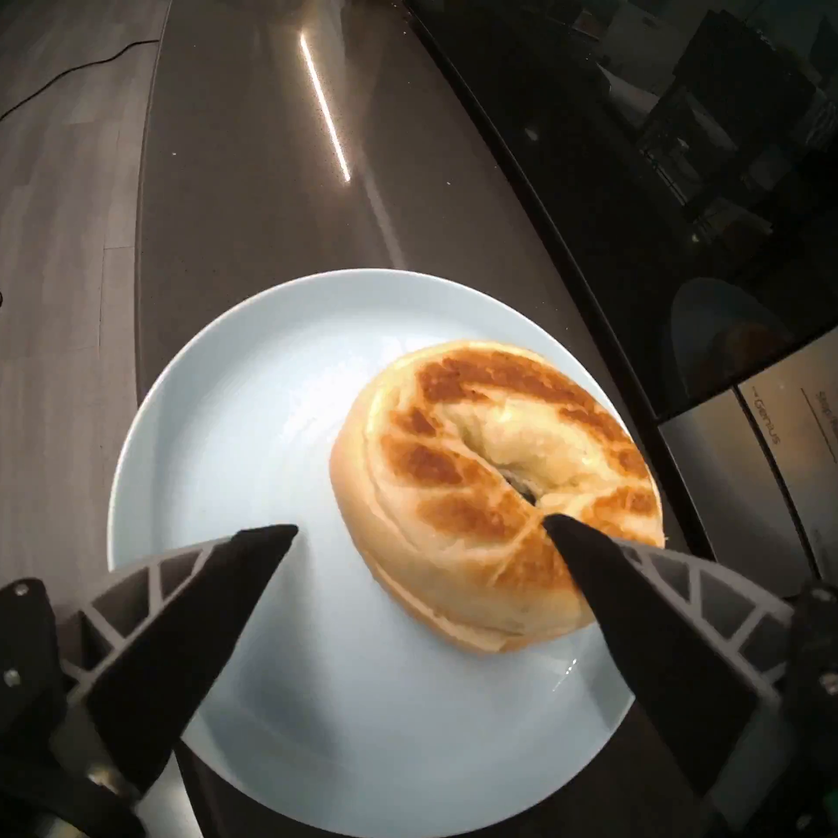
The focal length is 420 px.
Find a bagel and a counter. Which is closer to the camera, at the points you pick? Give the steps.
Bagel: at (497, 492), depth ≈ 11.6 cm
Counter: at (326, 112), depth ≈ 23.0 cm
Compare the depths: 11.6 < 23.0
Answer: bagel
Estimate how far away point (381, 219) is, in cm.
20.5
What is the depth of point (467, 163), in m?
0.251
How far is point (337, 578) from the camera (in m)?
0.128
